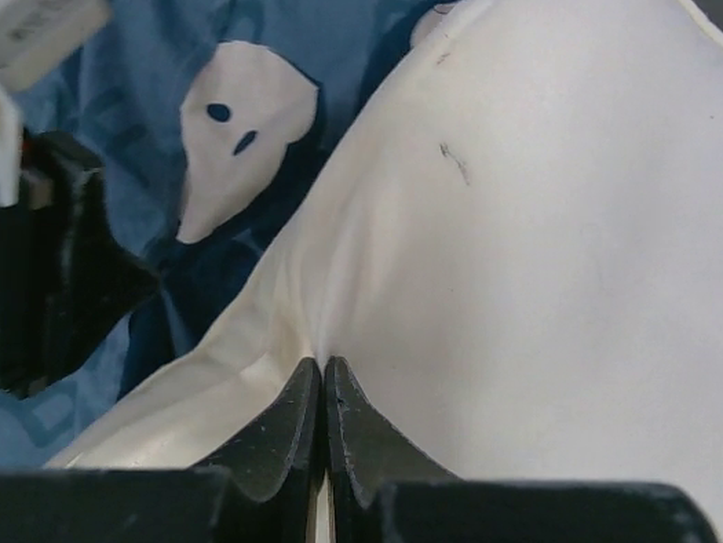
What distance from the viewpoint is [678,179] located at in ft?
0.83

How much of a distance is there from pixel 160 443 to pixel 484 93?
0.19 metres

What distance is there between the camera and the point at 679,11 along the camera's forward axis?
0.25m

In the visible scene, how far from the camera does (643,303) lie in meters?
0.25

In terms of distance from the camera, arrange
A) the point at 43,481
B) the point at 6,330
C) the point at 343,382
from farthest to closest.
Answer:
the point at 6,330 → the point at 343,382 → the point at 43,481

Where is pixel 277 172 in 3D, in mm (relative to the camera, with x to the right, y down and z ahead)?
(-47, -55, 304)

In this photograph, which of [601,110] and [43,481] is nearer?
[43,481]

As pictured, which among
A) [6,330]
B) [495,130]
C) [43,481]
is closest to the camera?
[43,481]

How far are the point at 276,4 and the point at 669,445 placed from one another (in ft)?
1.00

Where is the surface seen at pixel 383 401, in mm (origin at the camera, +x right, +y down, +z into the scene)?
(9, 52, 216)

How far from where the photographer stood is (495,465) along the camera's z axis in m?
0.23

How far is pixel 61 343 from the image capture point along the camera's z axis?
0.20 m

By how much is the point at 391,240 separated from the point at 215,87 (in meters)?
0.17

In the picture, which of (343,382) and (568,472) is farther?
(568,472)

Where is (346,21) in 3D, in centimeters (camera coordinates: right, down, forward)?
(-0.9, -14.0, 30.8)

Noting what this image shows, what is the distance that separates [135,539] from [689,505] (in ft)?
0.11

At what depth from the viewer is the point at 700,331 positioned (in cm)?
24.8

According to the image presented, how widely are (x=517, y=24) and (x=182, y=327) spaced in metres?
0.22

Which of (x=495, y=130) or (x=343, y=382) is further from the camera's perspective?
(x=495, y=130)

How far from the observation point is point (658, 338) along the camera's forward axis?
248mm

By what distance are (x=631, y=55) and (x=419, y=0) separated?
4.51 inches

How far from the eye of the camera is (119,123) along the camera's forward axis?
0.31 m

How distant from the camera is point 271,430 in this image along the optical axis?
91 mm
